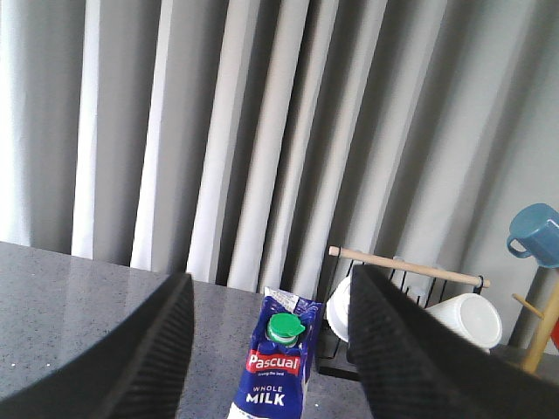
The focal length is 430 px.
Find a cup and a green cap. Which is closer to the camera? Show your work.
Cup: at (534, 227), depth: about 63.2 cm
Green cap: at (284, 327), depth: about 40.9 cm
Compare the depths: 40.9 < 63.2
Closer to the camera: green cap
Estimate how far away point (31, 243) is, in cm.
83.6
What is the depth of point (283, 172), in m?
0.788
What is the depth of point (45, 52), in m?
0.745
